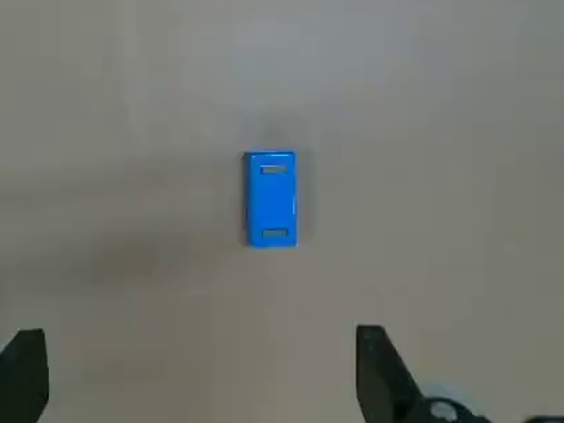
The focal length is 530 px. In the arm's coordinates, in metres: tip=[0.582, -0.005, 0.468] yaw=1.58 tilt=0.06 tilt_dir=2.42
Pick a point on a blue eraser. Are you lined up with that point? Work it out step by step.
Blue eraser: pixel (273, 199)
Spot straight below the gripper: (213, 165)
Offset right in the image ≈ 0.067 m
Offset up in the image ≈ -0.036 m
Image right, in the arm's axes = (cos(yaw), sin(yaw)) = (cos(1.58), sin(1.58)) = (-0.009, 1.000)
Image up, in the arm's axes = (-sin(yaw), cos(yaw)) = (-1.000, -0.009)
Move = offset right × image right + offset up × image up = 0.067 × (-0.009, 1.000) + (-0.036) × (-1.000, -0.009) = (0.035, 0.067) m
New position = tip + move = (0.582, -0.005) + (0.035, 0.067) = (0.617, 0.062) m
Distance to move = √(0.035² + 0.067²) = 0.076 m
Lined up (within 0.02 m)? 0.076 ≥ 0.02, so no
